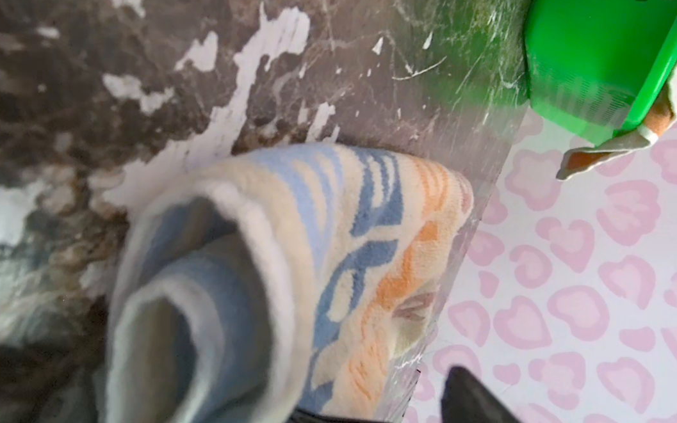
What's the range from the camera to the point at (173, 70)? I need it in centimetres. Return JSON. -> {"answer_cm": 7.9}
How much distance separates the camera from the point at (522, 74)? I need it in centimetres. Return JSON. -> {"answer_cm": 48.8}
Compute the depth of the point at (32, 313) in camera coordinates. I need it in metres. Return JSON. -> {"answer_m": 0.074}
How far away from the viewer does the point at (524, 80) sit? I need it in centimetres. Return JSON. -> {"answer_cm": 51.8}
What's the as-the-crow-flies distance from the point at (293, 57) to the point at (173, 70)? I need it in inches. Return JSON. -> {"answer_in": 1.6}
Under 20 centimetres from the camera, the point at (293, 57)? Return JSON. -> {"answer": true}
